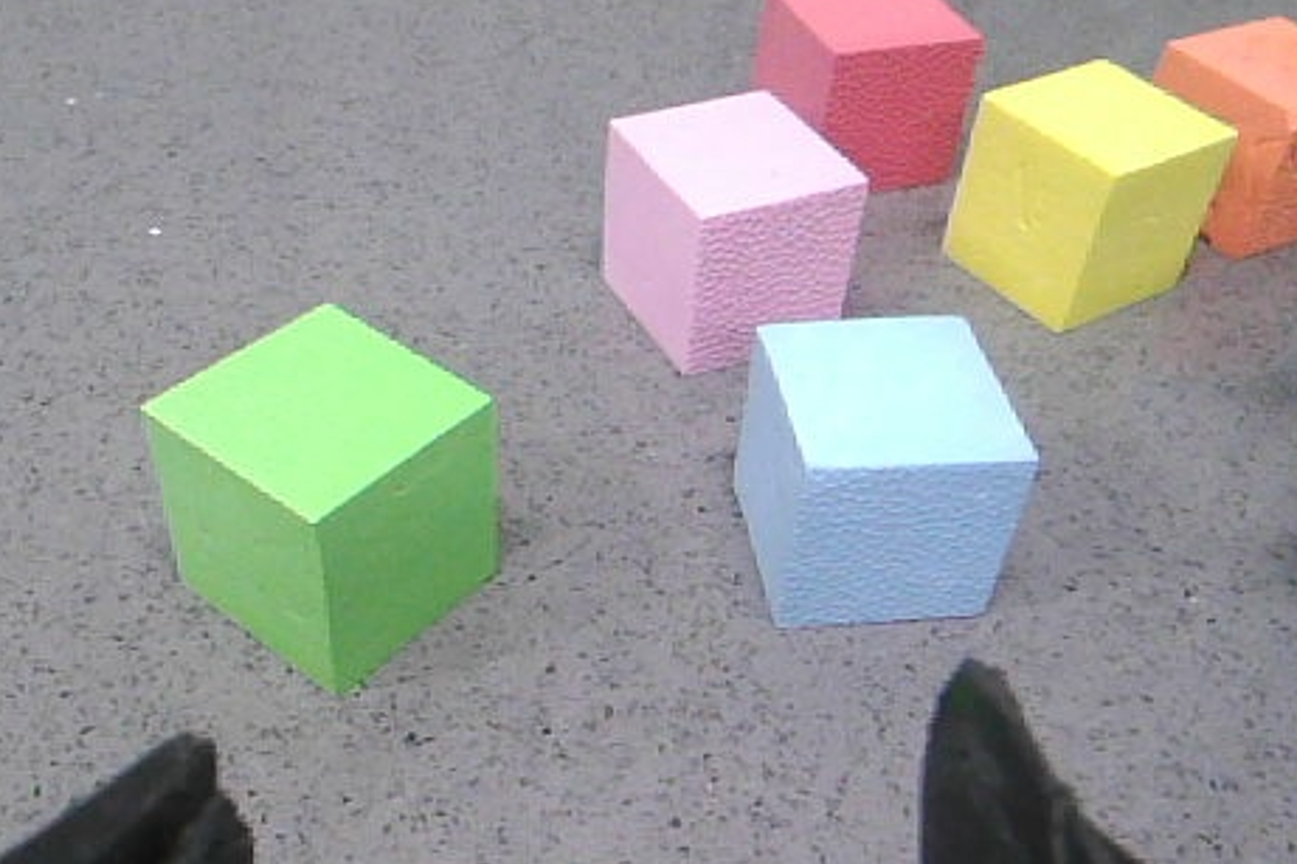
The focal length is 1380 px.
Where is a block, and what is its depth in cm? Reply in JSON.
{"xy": [322, 457], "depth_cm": 32.0}
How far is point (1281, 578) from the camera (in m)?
0.397
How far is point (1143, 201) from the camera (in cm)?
45.1
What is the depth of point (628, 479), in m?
0.413
